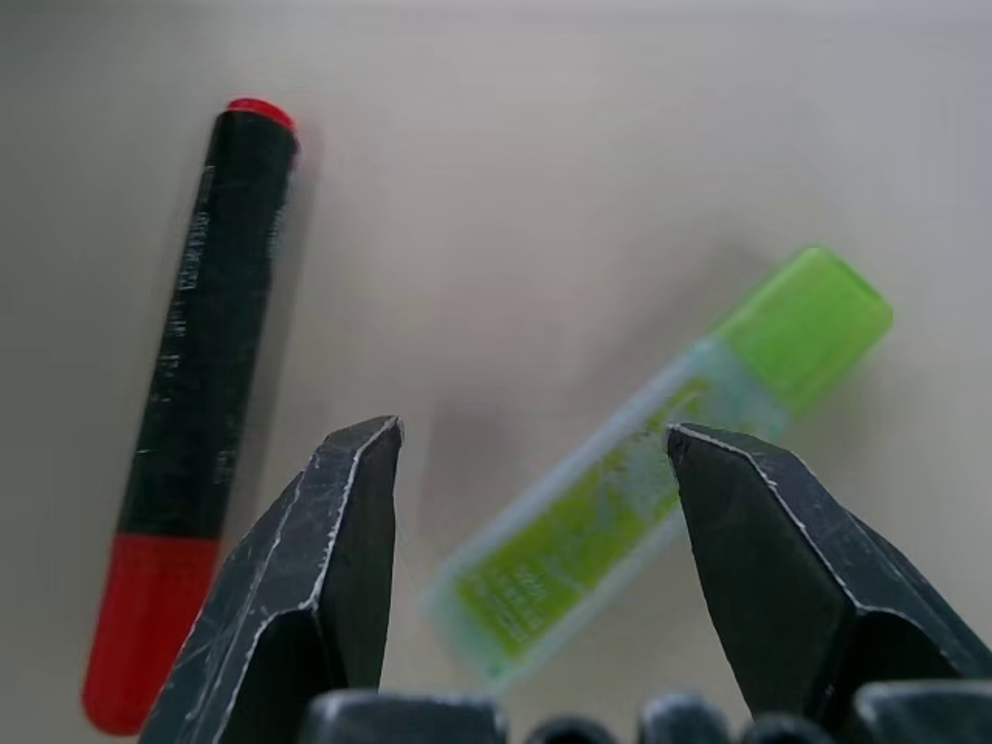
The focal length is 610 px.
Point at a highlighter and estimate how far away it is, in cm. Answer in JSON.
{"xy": [659, 459], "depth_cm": 11.6}
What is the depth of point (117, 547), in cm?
10.6
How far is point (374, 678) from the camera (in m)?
0.073
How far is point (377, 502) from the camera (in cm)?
8.3
